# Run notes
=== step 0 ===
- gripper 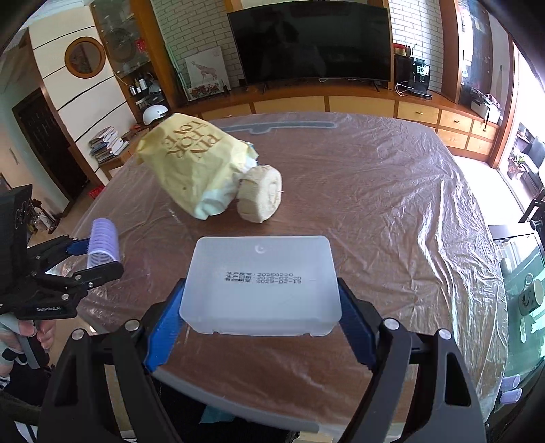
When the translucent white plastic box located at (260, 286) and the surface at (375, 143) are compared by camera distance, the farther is the surface at (375, 143).
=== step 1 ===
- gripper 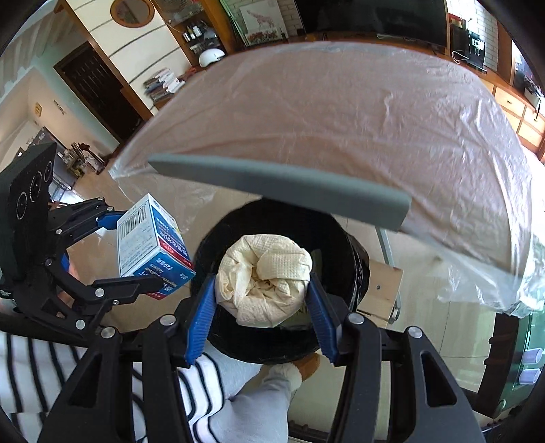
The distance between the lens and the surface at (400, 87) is 18.7 cm.
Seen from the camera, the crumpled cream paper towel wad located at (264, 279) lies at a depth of 11.3 cm.
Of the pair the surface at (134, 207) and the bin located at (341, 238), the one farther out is the bin located at (341, 238).
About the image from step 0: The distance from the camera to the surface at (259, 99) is 140.8 cm.
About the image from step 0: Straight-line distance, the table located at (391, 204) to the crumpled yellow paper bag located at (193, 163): 21.1 cm.
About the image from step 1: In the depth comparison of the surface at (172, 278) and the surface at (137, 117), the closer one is the surface at (172, 278).
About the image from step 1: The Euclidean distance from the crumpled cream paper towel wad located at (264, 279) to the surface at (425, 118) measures 23.6 cm.
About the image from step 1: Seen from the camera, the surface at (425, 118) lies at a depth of 15.3 cm.
